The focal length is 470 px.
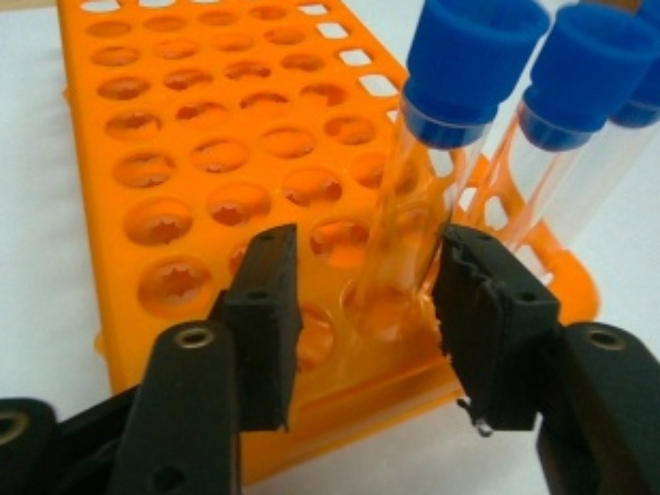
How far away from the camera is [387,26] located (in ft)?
1.035

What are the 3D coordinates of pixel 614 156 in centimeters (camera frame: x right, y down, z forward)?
(5.9, -1.9, 9.7)

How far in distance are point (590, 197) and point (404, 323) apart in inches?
2.06

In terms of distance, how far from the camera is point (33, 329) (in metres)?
0.156

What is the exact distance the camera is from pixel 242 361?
74mm

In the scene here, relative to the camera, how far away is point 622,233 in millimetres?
209

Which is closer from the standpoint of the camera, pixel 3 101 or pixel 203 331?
pixel 203 331

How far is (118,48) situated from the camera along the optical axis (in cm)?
18.3

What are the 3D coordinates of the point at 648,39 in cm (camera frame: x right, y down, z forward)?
(4.9, -3.2, 7.1)

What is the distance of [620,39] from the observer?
7.1cm

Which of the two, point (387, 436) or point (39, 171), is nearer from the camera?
point (387, 436)

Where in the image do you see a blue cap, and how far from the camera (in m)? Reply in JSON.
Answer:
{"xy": [470, 56], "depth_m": 0.057}

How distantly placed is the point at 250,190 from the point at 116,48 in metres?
0.097

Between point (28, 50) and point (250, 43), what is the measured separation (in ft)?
0.519

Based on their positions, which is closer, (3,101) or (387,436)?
(387,436)

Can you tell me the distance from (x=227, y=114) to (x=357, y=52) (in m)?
0.074

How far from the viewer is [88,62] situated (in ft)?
0.569

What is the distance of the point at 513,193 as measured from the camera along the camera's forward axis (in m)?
0.094
